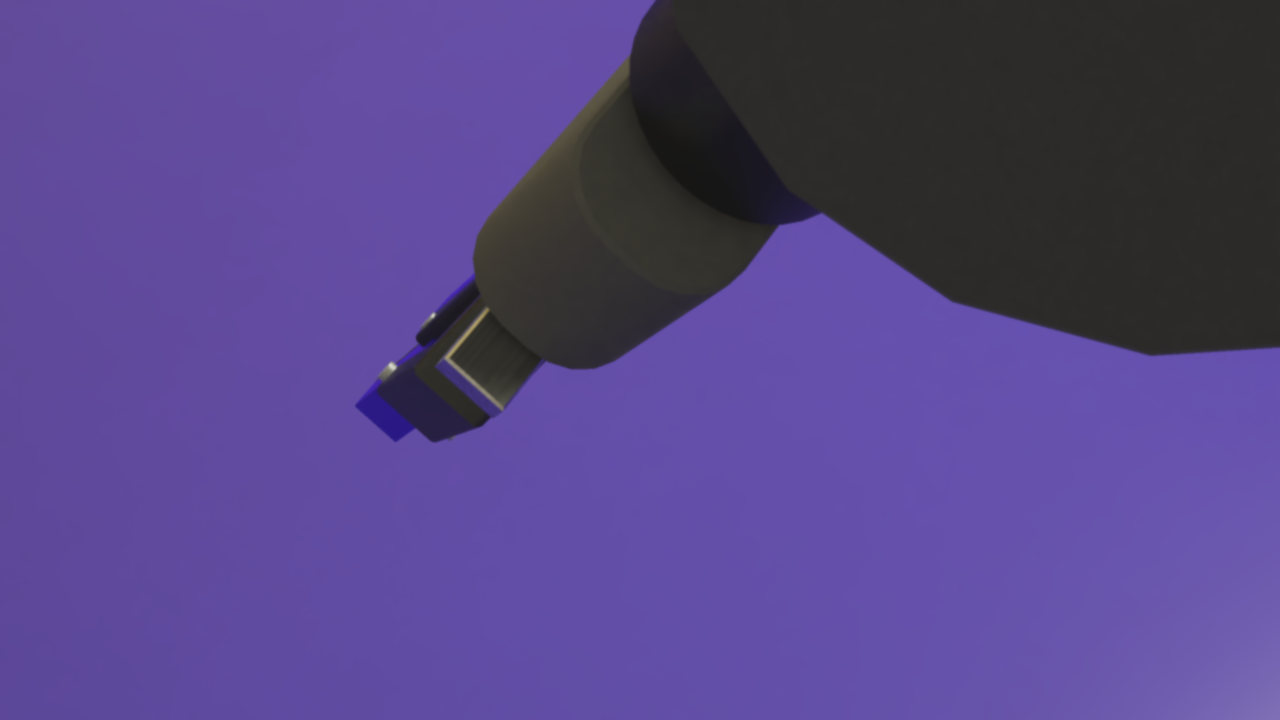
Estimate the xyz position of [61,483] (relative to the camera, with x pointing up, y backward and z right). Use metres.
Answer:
(-0.047, -0.761, -0.222)

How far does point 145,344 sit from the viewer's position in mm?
816

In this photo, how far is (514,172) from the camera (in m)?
0.902

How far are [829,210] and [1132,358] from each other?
0.627m

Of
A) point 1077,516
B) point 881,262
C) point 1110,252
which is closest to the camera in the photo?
point 1110,252

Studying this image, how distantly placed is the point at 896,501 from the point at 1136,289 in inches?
21.74

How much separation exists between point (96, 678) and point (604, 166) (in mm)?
445

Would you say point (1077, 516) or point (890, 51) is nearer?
point (890, 51)

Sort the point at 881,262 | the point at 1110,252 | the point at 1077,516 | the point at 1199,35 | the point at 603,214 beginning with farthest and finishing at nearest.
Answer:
the point at 881,262 > the point at 1077,516 > the point at 603,214 > the point at 1110,252 > the point at 1199,35

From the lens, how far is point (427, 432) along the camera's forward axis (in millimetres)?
408

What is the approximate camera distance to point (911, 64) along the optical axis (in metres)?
0.210

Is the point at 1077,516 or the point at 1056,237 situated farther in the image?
the point at 1077,516

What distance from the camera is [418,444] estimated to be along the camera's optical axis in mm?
780

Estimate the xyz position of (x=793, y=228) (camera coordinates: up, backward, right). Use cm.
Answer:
(5.8, -88.0, 6.8)

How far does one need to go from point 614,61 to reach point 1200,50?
780 mm

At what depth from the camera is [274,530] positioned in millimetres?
747

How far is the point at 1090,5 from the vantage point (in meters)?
0.198

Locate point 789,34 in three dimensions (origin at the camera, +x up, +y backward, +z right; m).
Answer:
(0.035, -0.213, 0.016)

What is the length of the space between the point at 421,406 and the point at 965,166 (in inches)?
7.60

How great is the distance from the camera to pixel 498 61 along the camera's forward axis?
3.157ft

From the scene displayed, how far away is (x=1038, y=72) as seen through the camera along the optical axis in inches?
8.07

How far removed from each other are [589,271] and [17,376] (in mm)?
536
